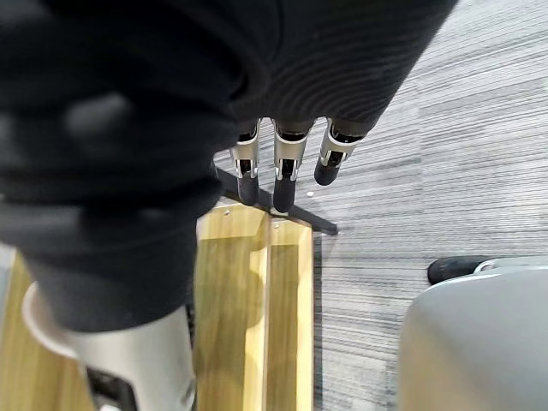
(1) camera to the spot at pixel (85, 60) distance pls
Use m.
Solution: 0.033
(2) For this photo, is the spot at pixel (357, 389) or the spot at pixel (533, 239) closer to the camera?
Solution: spot at pixel (533, 239)
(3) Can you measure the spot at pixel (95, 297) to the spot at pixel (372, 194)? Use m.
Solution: 0.583
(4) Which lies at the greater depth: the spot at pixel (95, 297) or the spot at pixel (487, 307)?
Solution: spot at pixel (487, 307)
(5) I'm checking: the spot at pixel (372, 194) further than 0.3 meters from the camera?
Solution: Yes
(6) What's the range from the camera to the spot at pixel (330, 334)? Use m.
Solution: 0.567
